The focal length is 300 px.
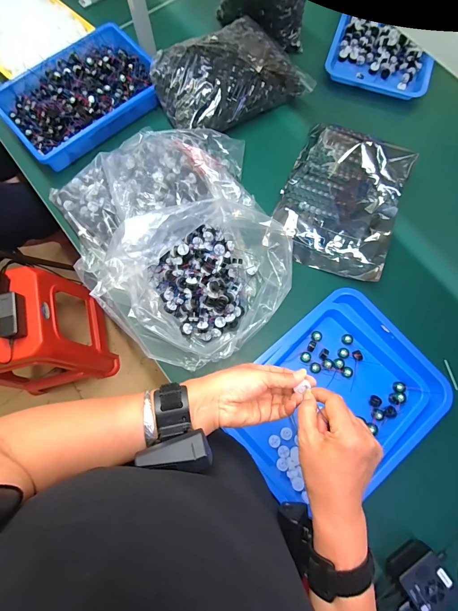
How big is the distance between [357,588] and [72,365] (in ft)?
3.700

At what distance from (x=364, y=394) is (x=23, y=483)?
0.557 m

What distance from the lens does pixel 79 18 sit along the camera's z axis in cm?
83.6

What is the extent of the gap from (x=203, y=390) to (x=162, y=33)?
103.8cm

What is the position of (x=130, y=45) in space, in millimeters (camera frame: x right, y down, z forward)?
(-255, -671, 783)

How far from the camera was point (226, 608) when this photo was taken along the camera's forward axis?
7.14 inches

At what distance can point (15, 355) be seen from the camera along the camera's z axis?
2.867 ft

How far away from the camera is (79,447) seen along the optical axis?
27.8cm

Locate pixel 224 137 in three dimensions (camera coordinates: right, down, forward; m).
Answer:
(-0.010, -0.394, 0.711)

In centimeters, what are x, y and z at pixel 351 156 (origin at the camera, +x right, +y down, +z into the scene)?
(27.6, -33.6, 68.3)

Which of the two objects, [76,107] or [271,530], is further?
[76,107]

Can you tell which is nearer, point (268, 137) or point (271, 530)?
point (271, 530)

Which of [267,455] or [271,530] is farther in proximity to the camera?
[267,455]

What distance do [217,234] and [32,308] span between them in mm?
673

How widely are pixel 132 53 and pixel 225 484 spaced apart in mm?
989

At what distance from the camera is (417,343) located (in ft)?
2.147

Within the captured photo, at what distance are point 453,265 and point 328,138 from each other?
417mm

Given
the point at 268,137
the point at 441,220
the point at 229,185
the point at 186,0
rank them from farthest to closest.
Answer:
the point at 186,0 → the point at 268,137 → the point at 441,220 → the point at 229,185

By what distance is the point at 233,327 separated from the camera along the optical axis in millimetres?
619

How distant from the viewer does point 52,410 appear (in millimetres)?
298

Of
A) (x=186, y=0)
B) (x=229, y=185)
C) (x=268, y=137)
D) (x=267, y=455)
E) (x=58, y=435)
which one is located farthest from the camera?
(x=186, y=0)

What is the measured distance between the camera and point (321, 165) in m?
0.685

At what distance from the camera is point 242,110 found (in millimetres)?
719
